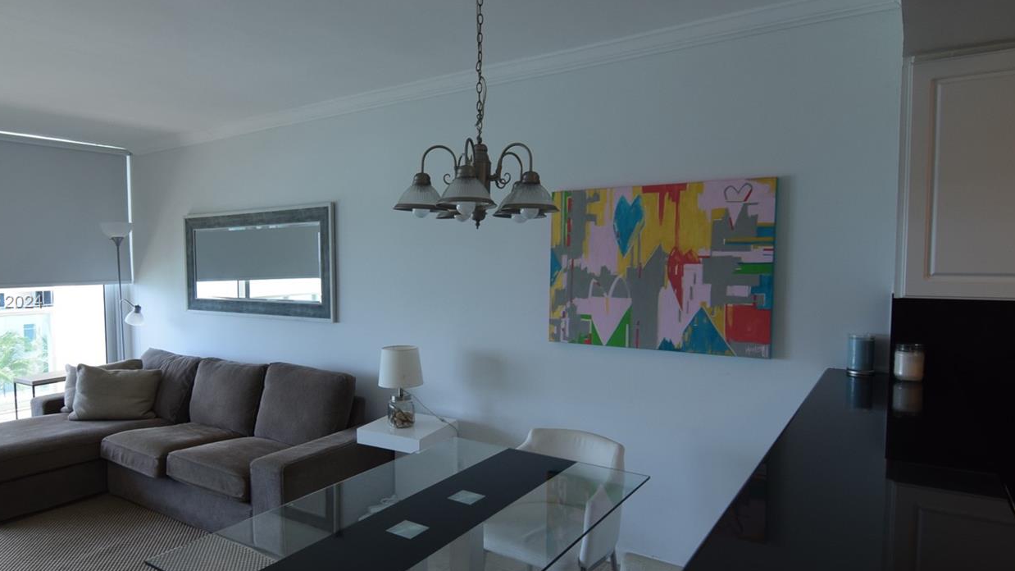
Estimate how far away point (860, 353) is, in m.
2.188
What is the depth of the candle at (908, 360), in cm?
215.1
